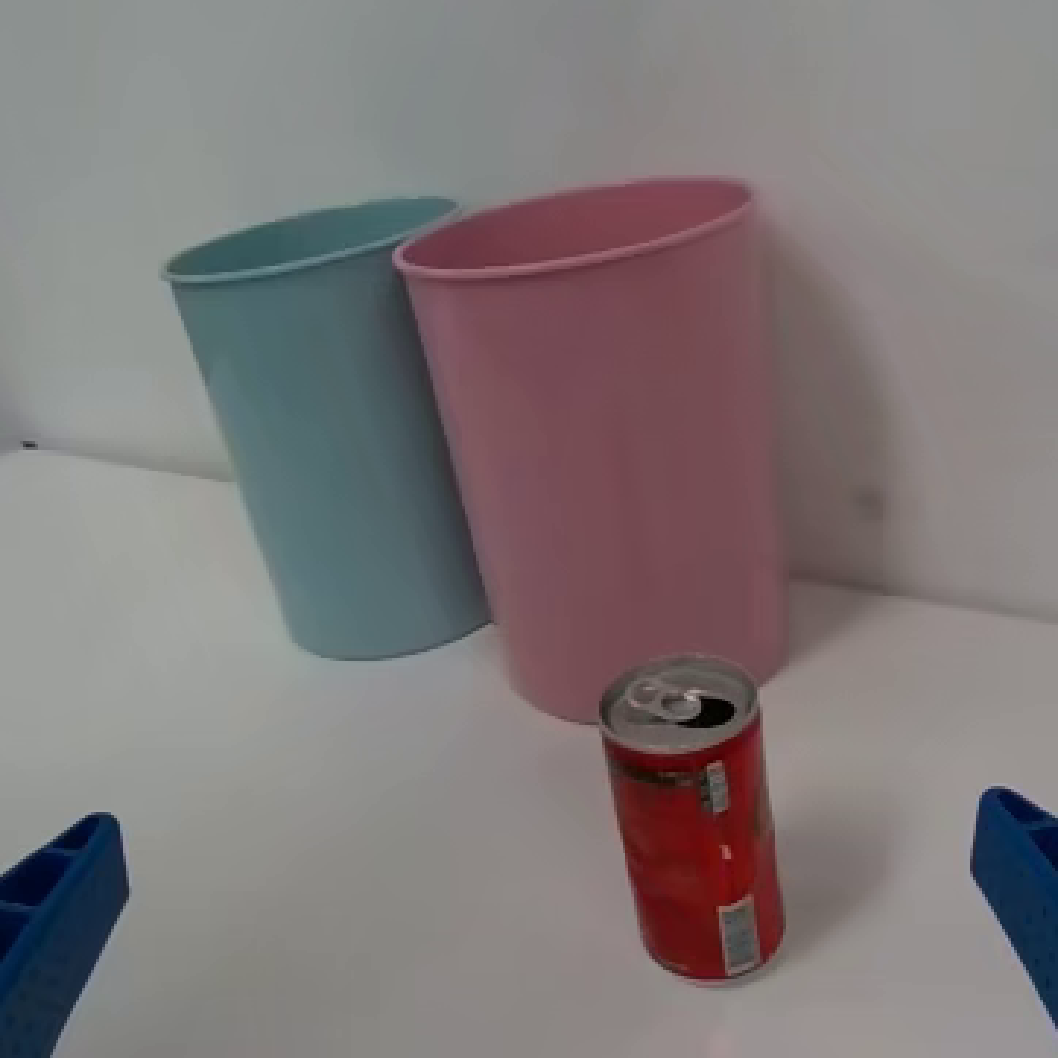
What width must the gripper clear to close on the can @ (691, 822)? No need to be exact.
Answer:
about 5 centimetres
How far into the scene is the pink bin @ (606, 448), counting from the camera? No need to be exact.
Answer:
about 48 centimetres
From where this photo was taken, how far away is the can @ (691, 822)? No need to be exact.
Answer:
about 36 centimetres
